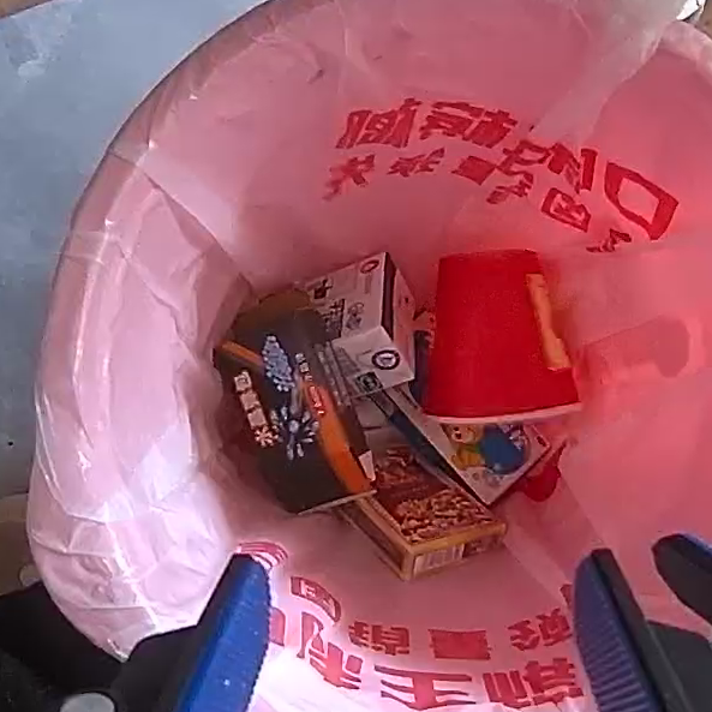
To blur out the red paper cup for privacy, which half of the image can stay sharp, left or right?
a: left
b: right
a
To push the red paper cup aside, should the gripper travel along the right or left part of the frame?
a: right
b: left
a
